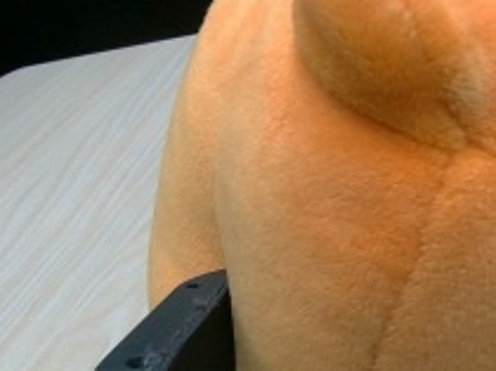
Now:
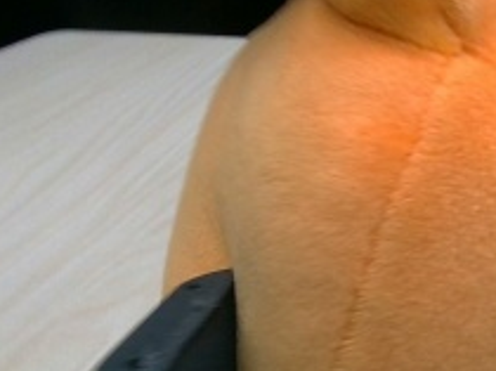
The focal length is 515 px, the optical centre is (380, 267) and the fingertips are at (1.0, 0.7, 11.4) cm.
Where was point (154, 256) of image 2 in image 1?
[138, 260]
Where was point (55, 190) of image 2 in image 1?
[41, 220]
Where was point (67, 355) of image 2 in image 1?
[76, 363]
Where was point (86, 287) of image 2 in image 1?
[82, 300]
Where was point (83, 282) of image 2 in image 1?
[80, 297]
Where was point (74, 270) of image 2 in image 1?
[70, 288]
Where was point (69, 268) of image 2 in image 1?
[65, 287]
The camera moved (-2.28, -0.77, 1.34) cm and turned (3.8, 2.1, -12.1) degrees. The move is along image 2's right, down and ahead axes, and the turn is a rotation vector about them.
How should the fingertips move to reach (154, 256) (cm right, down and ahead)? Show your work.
Match in image 1: (138, 260)
Lens distortion: small
Without the rotation = (138, 260) rotated by (-3.8, -2.1, 12.1) degrees = (119, 241)
Shift in x = 119 - 154 = -35 px
Pixels from centre = 119 - 380 = -261 px
Depth = (focal length * move right - pixels from centre * move ahead) / shift = (515 * (-2.28) - (-261) * 1.34) / (-35) = (-1174.2 - (-349.74)) / (-35) = -824.46 / (-35) = 23.6 cm
Right of the camera = (x - centre x) * depth / focal length = (154 - 380) * 23.6 / 515 = -10.4 cm
Down from the camera = (y - centre y) * depth / focal length = (256 - 267) * 23.6 / 515 = -0.5 cm
Offset = (right, down, depth) - fingertips = (-10.4, -0.5, 23.6) - (1.0, 0.7, 11.4) = (-11.4, -1.2, 12.2) cm
Between the fingers? no
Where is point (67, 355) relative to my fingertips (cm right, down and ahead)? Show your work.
Match in image 1: (76, 363)
Lens distortion: small
Without the rotation = (76, 363) rotated by (-3.8, -2.1, 12.1) degrees = (29, 331)
Shift in x = 29 - 67 = -38 px
Pixels from centre = 29 - 380 = -351 px
Depth = (focal length * move right - pixels from centre * move ahead) / shift = (515 * (-2.28) - (-351) * 1.34) / (-38) = (-1174.2 - (-470.34)) / (-38) = -703.86 / (-38) = 18.5 cm
Right of the camera = (x - centre x) * depth / focal length = (67 - 380) * 18.5 / 515 = -11.2 cm
Down from the camera = (y - centre y) * depth / focal length = (355 - 267) * 18.5 / 515 = 3.2 cm
Offset = (right, down, depth) - fingertips = (-11.2, 3.2, 18.5) - (1.0, 0.7, 11.4) = (-12.2, 2.5, 7.1) cm
Between the fingers? no
